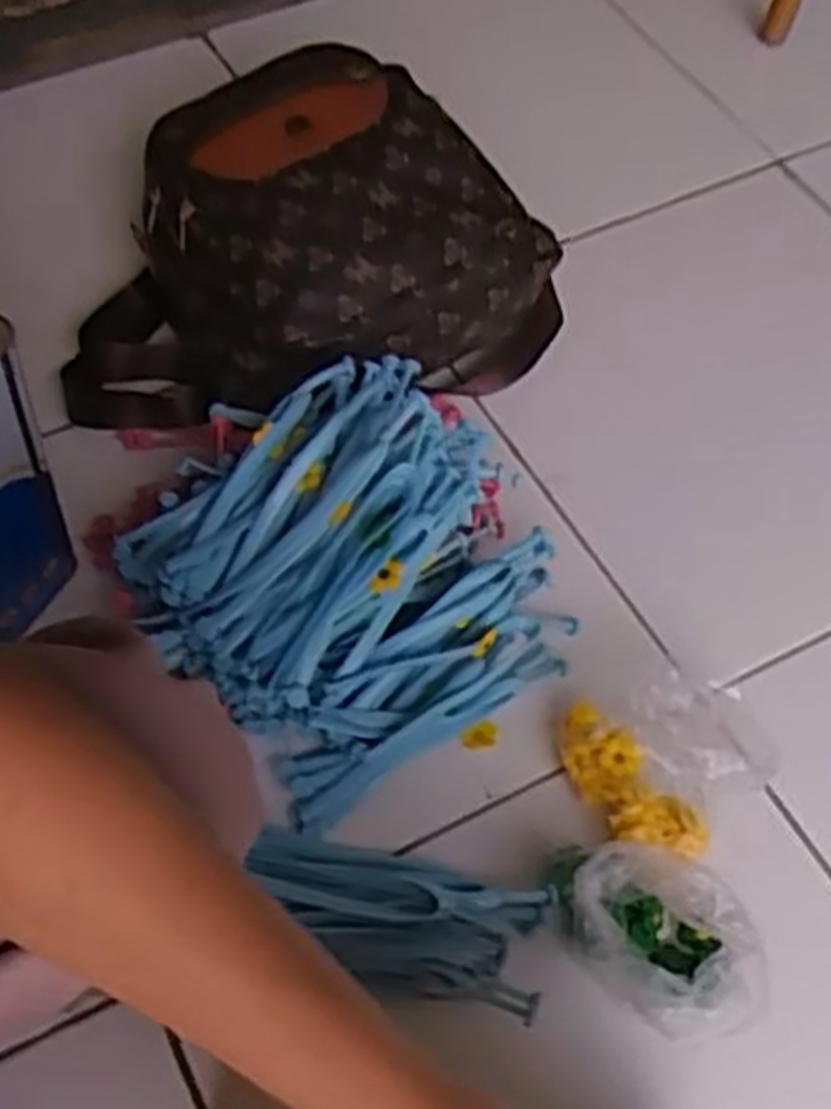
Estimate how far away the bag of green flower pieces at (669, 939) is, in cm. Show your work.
Opposite edges: (572, 848), (747, 1021)
Actual size ≈ 14.0 cm
Size in pixels = √((747 − 572)² + (1021 − 848)²) = 246 px
Focal length ≈ 1110 px
Distance from the camera = focal length × actual size / size in pixels = 1110 × 14.0 / 246 = 63.2 cm
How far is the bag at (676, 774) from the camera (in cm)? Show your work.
Opposite edges: (558, 759), (772, 759)
Actual size ≈ 13.2 cm
Size in pixels = 772 − 558 = 214 px
Distance from the camera = focal length × actual size / size in pixels = 1110 × 13.2 / 214 = 68.5 cm
